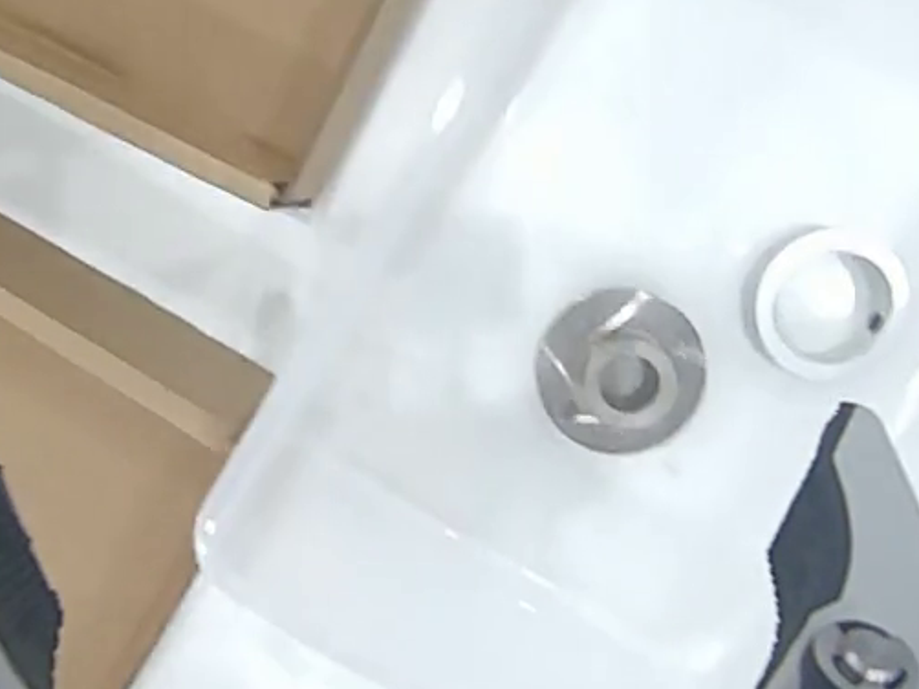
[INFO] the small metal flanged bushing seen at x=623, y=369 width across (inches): 2.2
